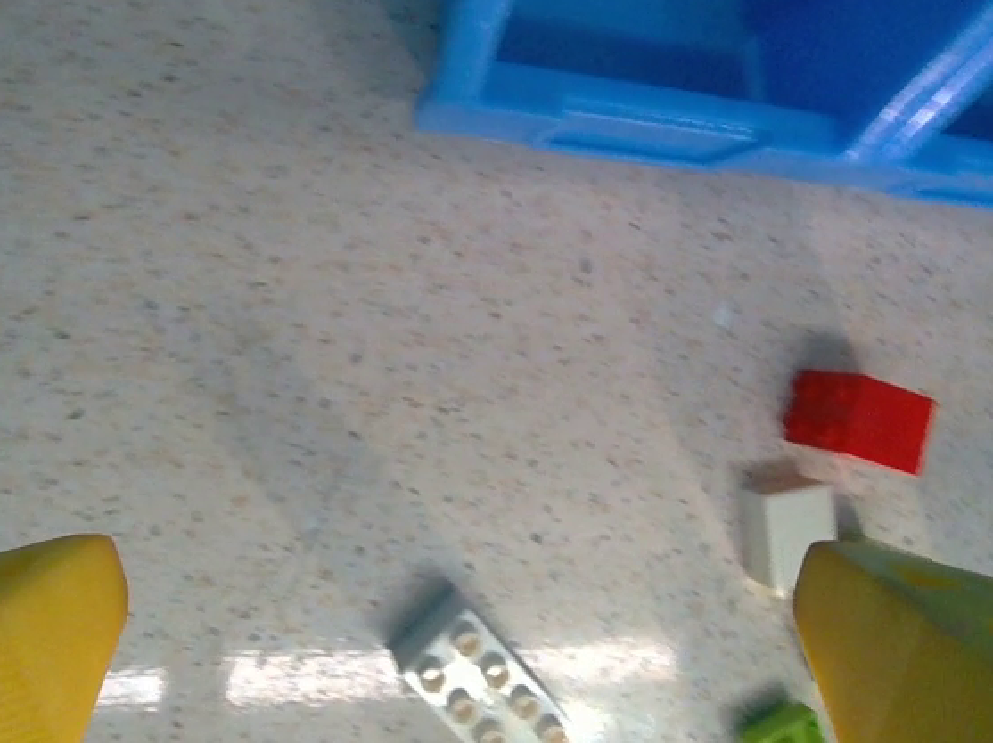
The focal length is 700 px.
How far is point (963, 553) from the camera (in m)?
0.314
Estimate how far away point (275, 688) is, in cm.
23.7
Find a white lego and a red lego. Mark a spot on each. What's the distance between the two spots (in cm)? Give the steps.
White lego: at (787, 508), depth ≈ 27.2 cm
Red lego: at (842, 412), depth ≈ 26.5 cm
Offset in the image plane ≈ 4.3 cm
Depth offset = 27.2 − 26.5 = 0.7 cm
Total distance = √(offset in the image plane² + depth offset²) = √(4.3² + 0.7²) = 4.4 cm
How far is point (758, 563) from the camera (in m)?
0.277
